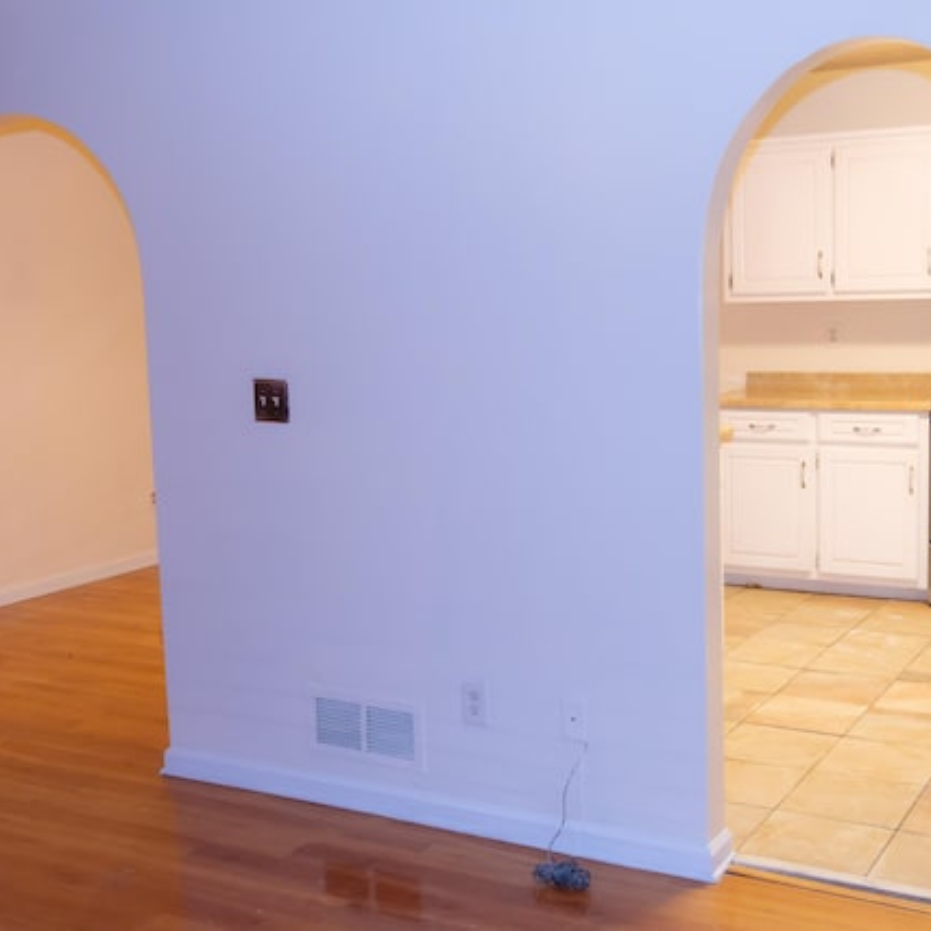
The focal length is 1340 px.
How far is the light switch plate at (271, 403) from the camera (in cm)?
382.0
